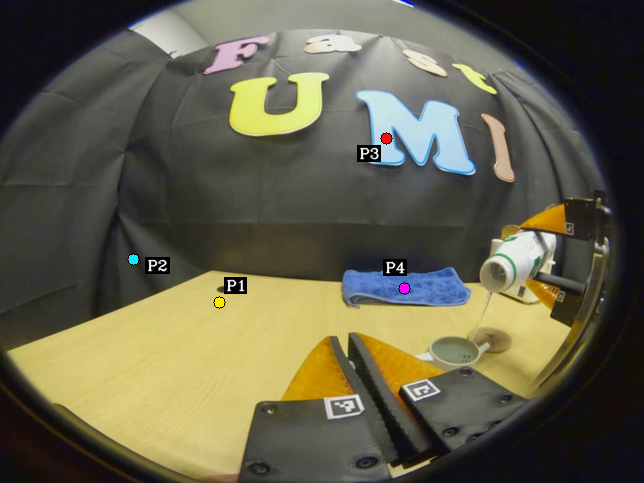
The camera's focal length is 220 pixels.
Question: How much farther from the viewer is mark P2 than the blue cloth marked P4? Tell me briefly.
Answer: Around 8.1cm, I think.

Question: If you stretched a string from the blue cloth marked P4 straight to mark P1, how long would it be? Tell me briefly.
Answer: About 45.5cm.

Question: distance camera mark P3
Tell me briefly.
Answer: 58.0cm from the camera.

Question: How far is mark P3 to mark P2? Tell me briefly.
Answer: Roughly 105.0cm.

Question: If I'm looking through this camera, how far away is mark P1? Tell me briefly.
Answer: 42.7cm or so.

